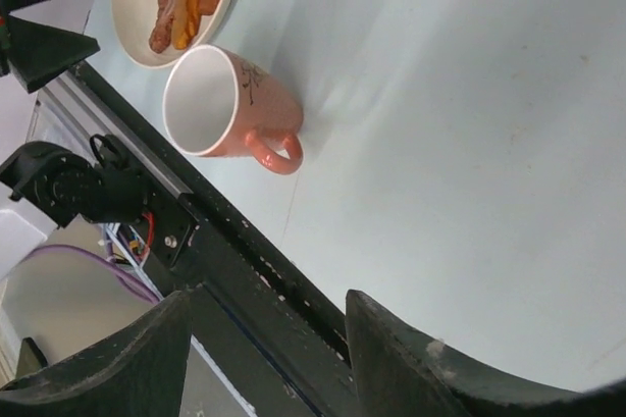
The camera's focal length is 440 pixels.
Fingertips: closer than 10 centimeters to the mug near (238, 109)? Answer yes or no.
No.
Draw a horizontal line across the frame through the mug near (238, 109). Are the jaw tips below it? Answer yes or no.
Yes.
